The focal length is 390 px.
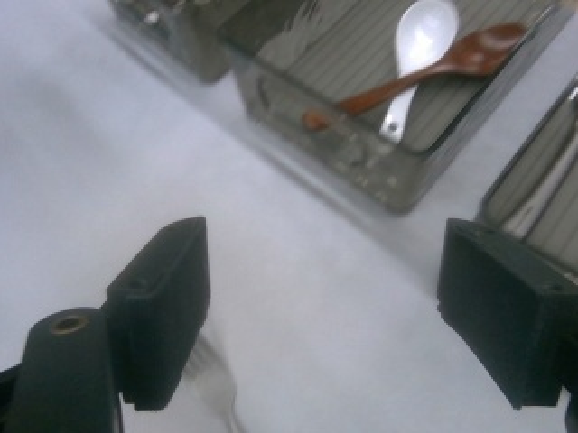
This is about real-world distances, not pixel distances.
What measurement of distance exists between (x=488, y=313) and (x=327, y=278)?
17.0 cm

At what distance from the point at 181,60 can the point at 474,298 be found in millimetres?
311

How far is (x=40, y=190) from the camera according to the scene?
30.5 centimetres

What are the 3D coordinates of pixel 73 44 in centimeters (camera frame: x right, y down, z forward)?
(-20.5, -16.4, 36.9)

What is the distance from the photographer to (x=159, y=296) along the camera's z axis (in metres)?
0.068

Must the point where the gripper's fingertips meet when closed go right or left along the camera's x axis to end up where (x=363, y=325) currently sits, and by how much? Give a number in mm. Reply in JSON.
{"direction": "right", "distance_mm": 36}

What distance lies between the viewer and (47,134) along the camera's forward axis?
0.328 metres

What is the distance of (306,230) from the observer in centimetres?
26.4

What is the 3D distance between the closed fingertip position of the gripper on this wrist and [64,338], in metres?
0.068

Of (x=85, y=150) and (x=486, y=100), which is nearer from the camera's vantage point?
(x=486, y=100)

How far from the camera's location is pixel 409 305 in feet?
0.772

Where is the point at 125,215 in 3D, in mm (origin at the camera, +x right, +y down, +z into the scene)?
(-119, -1, 286)

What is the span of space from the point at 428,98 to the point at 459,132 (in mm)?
90

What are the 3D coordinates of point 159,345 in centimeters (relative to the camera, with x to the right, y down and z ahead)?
(-2.3, 2.3, 6.9)

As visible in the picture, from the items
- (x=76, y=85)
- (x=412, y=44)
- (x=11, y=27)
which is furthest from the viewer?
(x=11, y=27)

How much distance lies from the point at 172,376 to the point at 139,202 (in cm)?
23.6

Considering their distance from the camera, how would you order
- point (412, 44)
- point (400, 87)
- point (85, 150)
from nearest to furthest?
point (400, 87) → point (412, 44) → point (85, 150)

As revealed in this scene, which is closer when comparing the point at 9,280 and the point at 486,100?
the point at 486,100

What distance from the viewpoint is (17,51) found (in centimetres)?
37.5

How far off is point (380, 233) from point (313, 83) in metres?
0.134

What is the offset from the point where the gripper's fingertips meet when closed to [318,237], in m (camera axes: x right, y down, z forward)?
(0.011, 0.007, 0.148)

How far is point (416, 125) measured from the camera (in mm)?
283

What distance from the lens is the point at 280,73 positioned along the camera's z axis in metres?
0.223

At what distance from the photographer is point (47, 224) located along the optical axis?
292mm

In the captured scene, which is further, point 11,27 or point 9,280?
point 11,27

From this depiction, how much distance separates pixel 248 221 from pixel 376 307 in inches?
4.02

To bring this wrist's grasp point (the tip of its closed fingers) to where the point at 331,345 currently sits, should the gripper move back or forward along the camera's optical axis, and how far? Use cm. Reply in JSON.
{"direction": "forward", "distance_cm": 11.9}
